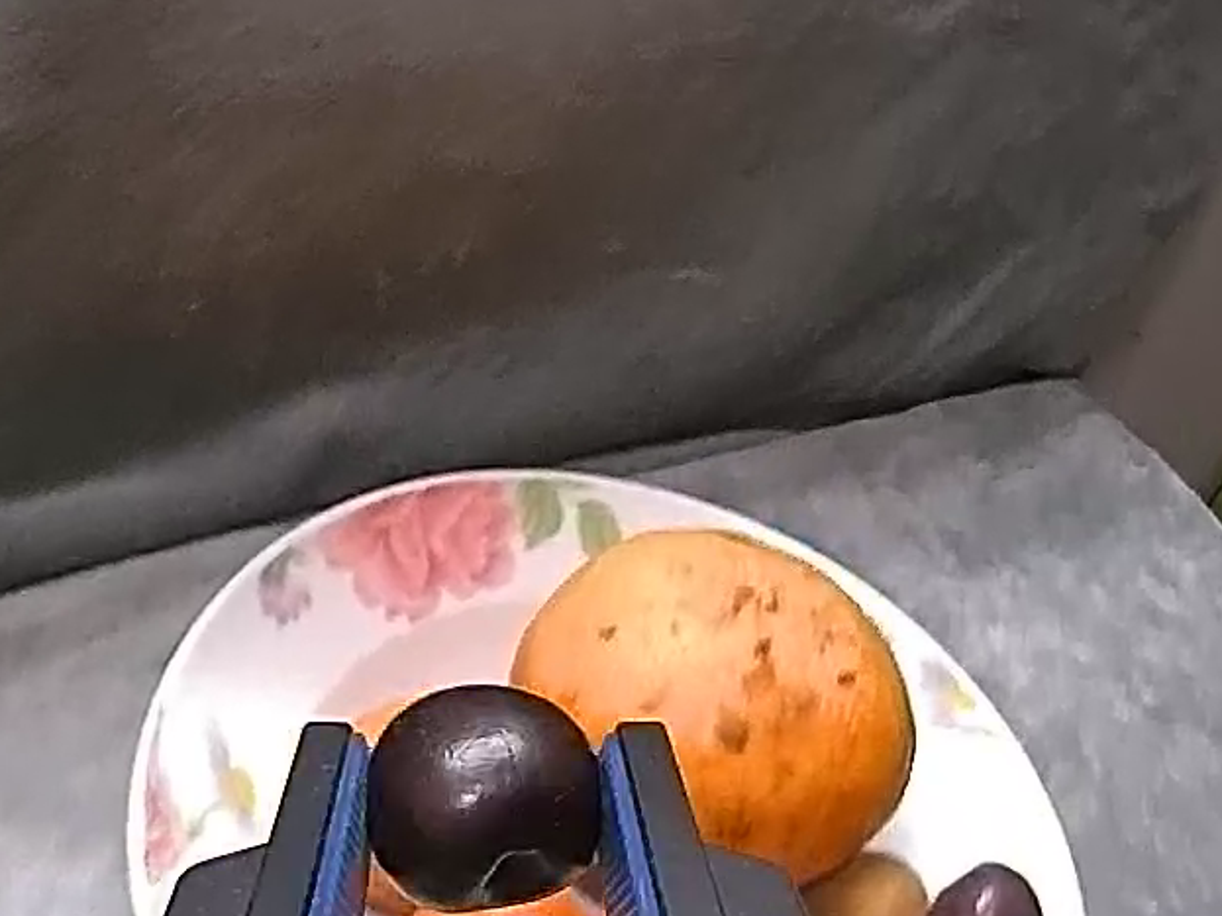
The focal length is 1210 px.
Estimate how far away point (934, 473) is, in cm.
35.4
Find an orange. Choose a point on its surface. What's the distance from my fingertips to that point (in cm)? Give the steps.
Where the fingertips would meet: pixel (483, 764), depth ≈ 13.1 cm
Orange: pixel (709, 636), depth ≈ 19.6 cm
Ahead = object depth − fingertip depth = 19.6 − 13.1 = 6.5 cm
Right of the fingertips ≈ 3.7 cm
Down from the fingertips ≈ -0.4 cm
Distance = √(ahead² + right² + down²) = √(6.5² + 3.7² + (-0.4)²) = 7.5 cm
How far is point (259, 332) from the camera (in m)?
0.240
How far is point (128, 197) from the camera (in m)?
0.196
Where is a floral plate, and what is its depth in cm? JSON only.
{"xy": [405, 593], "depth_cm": 23.9}
